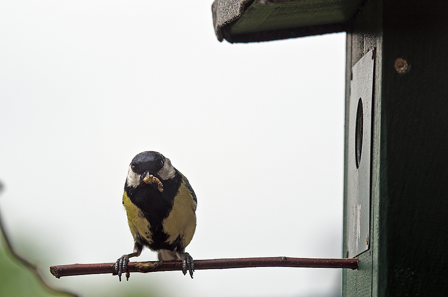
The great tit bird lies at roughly 0.424 meters from the camera.
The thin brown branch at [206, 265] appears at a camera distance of 0.375 meters.
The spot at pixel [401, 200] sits 0.336 meters from the camera.
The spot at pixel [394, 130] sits 0.338 meters from the camera.
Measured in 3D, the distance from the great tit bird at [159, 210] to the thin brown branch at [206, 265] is 0.063 meters.
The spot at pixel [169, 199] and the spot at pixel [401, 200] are 0.150 meters apart.
